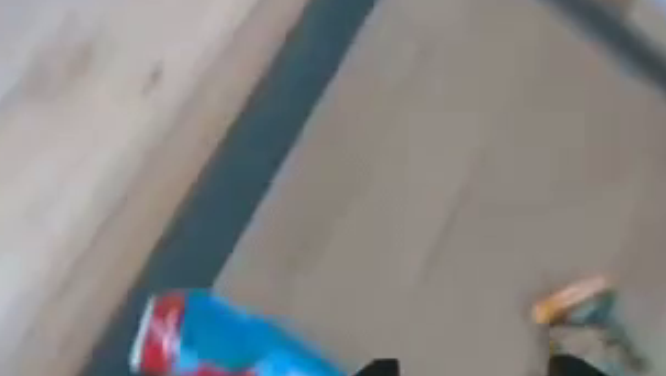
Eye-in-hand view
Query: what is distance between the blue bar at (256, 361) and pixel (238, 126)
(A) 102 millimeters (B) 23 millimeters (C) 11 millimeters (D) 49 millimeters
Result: A
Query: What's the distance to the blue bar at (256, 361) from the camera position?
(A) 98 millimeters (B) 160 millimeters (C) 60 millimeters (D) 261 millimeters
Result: D
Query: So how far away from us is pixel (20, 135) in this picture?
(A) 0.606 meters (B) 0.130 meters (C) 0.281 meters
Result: C
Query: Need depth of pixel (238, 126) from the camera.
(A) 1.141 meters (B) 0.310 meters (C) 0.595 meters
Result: B
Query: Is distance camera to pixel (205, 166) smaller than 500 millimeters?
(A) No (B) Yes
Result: B
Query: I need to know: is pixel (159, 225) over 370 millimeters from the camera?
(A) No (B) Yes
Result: A
